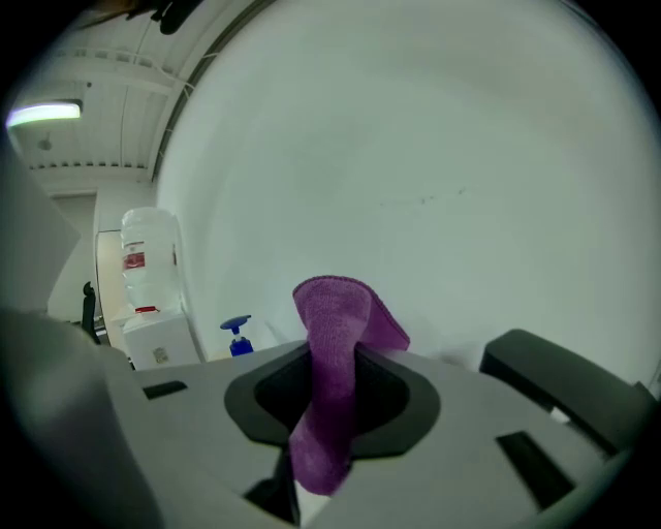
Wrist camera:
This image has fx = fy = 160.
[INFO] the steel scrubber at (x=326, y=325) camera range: no steel scrubber in this image
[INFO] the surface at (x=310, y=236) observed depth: 16.2 cm
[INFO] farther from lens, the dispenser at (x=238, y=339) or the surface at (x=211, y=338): the surface at (x=211, y=338)
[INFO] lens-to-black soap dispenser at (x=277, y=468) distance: not found
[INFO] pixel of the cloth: (x=331, y=382)
